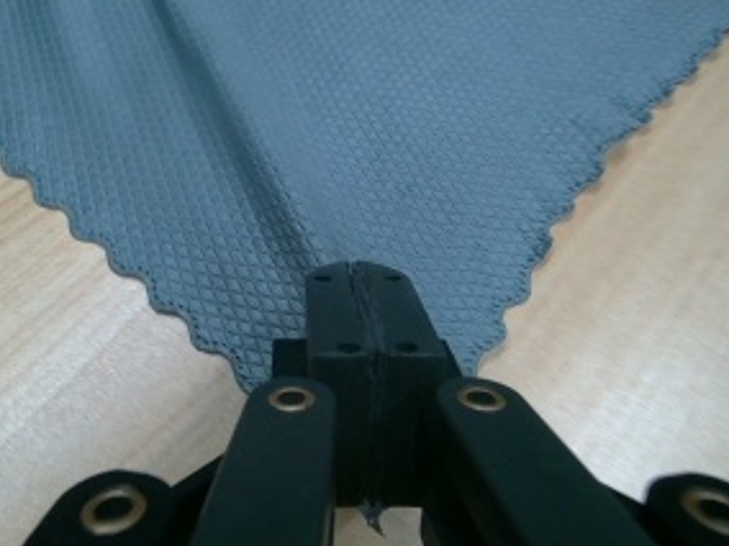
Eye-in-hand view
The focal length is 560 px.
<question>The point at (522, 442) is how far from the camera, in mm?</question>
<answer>Its depth is about 65 millimetres.</answer>
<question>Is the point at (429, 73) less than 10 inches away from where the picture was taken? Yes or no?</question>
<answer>yes</answer>
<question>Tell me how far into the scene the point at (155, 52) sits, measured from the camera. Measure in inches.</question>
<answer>5.9 inches from the camera.</answer>
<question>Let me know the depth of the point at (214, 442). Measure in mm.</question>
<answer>Somewhere near 106 millimetres.</answer>
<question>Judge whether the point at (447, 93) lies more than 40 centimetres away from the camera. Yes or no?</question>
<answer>no</answer>
